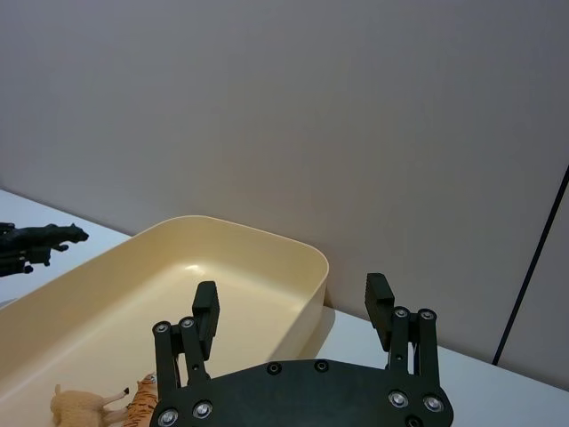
<question>closer one? the surface at <236, 381> / the surface at <496, 351></question>
<answer>The surface at <236, 381> is closer to the camera.</answer>
<question>Out of the surface at <95, 145> and the surface at <120, 267>, which one is the farther away?</question>
<answer>The surface at <95, 145>.</answer>
<question>What's the camera's distance to the surface at <60, 224>? Roughly is fine.</question>
<answer>Depth: 0.61 meters.</answer>
<question>What's the distance to the surface at <256, 104> from the camera position? Roughly is fine.</question>
<answer>That's 0.39 meters.</answer>
<question>Find the distance between the surface at <158, 305> and the camera. Roughly is fine.</question>
<answer>Around 0.44 meters.</answer>
<question>Please estimate how far the surface at <120, 267> lies from the surface at <60, 224>. Roughly is fine.</question>
<answer>Just about 0.27 meters.</answer>
